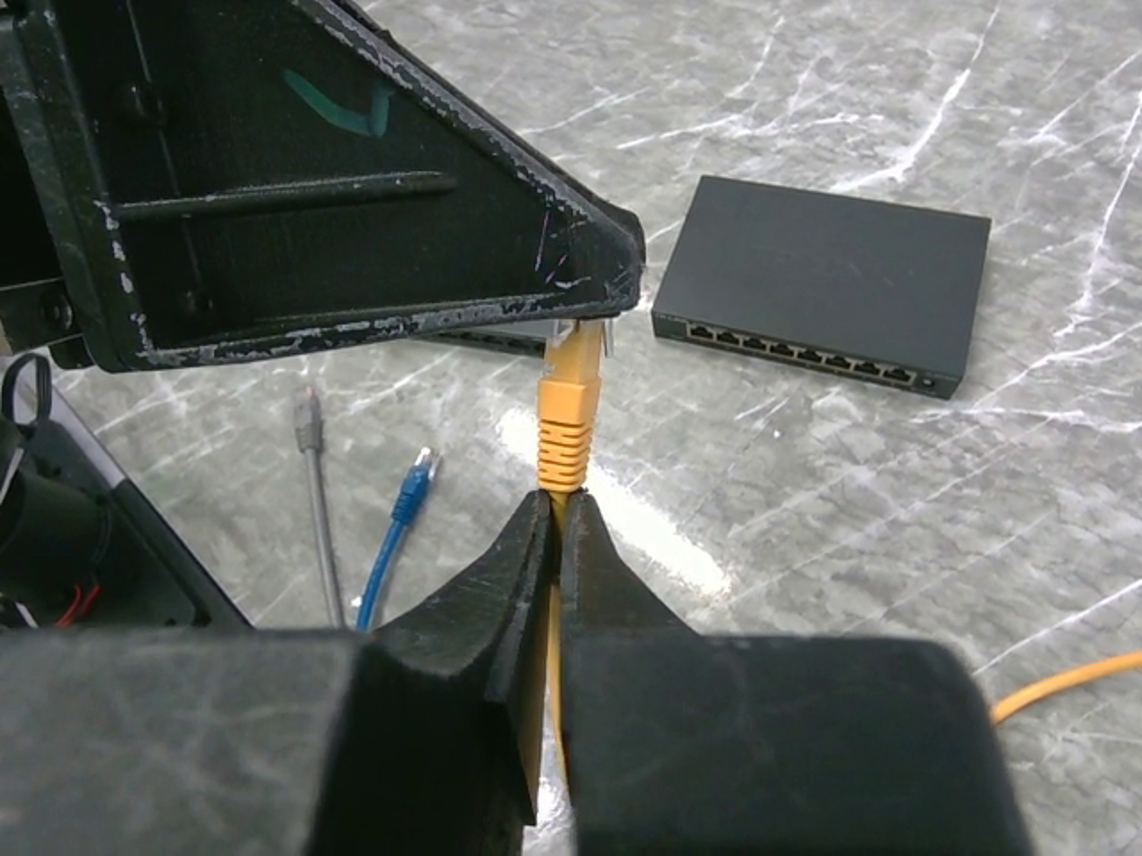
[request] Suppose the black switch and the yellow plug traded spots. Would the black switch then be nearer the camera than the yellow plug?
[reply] yes
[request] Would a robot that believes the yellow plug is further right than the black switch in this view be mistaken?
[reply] yes
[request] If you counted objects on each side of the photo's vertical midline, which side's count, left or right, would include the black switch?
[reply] right
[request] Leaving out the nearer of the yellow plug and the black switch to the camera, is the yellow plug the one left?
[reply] no
